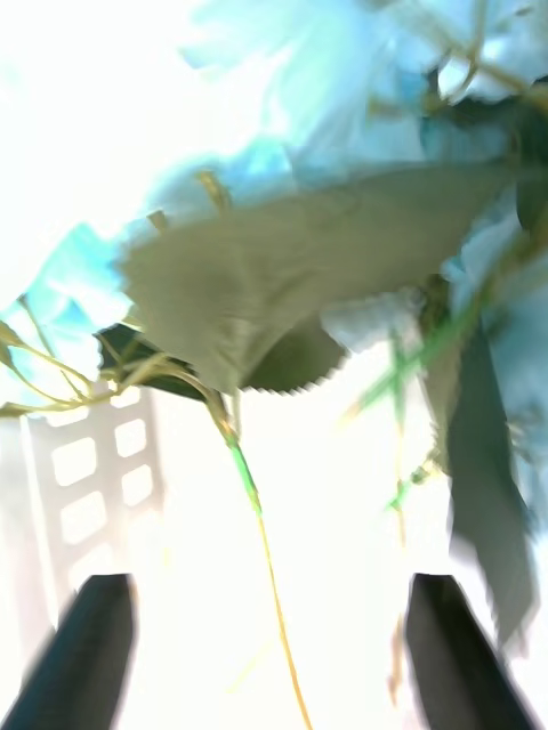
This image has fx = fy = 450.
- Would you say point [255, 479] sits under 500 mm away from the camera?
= Yep.
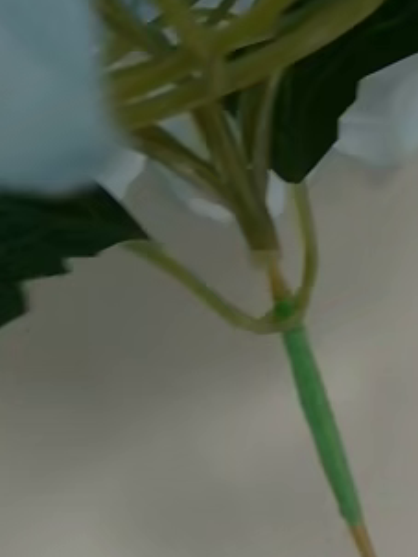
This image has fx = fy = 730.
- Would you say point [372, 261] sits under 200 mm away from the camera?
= Yep.
